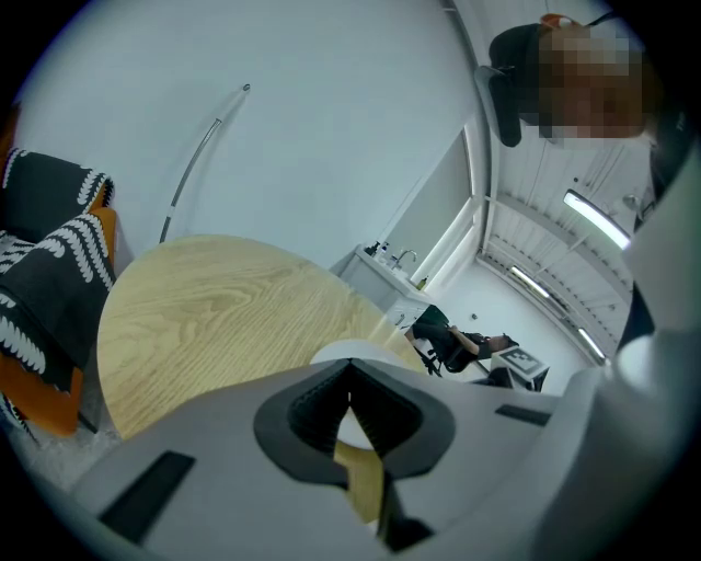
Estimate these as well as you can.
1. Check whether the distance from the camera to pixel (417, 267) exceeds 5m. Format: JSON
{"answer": false}
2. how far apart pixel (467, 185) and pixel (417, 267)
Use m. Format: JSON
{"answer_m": 1.48}
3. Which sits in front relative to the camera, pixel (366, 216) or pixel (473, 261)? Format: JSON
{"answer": "pixel (366, 216)"}
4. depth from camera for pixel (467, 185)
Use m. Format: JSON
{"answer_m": 1.94}
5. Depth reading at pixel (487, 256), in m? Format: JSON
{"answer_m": 4.15}
